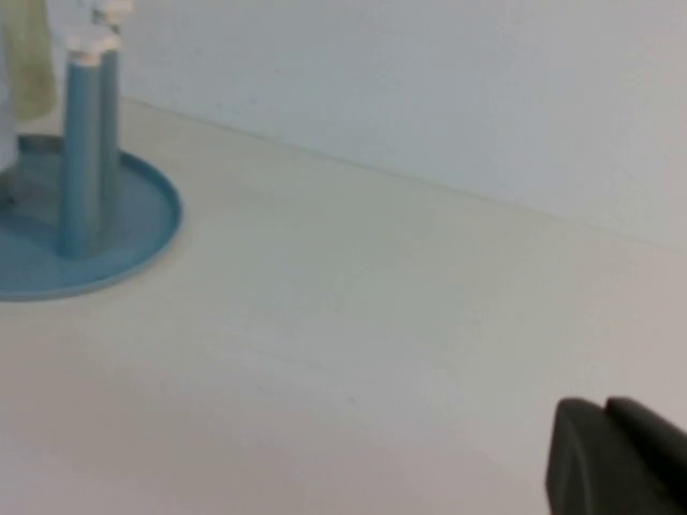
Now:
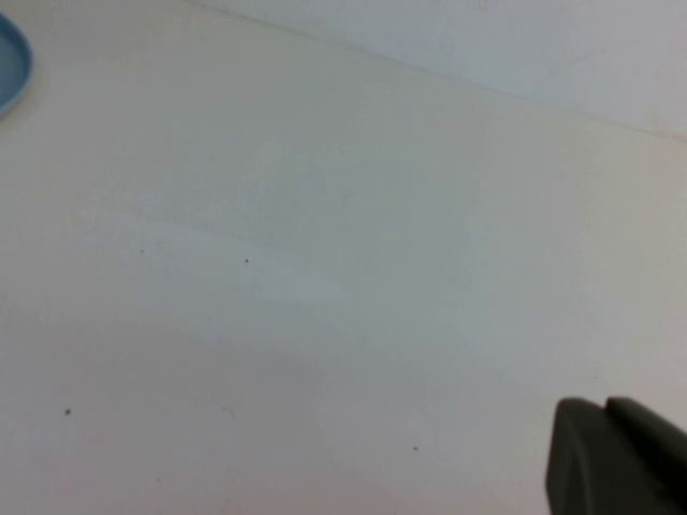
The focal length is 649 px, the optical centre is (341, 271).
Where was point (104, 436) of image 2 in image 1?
out of view
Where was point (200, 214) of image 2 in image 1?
[314, 354]
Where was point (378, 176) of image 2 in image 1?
[480, 317]
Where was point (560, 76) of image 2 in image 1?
[663, 218]
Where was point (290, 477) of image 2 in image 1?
out of view
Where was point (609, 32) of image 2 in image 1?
out of view
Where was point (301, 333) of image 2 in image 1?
[405, 478]
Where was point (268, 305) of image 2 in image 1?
[375, 448]
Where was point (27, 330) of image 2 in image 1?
[163, 465]
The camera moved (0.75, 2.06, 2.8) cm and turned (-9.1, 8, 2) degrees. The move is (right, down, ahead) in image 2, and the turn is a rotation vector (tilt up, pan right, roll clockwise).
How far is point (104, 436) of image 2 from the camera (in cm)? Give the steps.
In image 1: out of view, so can't triangulate
Depth: about 25.1 cm
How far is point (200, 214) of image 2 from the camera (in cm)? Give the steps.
In image 1: (314, 354)
Lens distortion: small
Corrected for the turn = (314, 354) rotated by (9.1, -8, -2) degrees = (224, 253)
Disparity in y = 253 - 214 = 39 px
Pixels from centre = 253 - 271 = -18 px
Depth = (focal length * move down - pixels from centre * move ahead) / disparity = (649 * 2.06 - (-18) * 2.8) / 39 = (1336.94 - (-50.4)) / 39 = 1387.34 / 39 = 35.6 cm
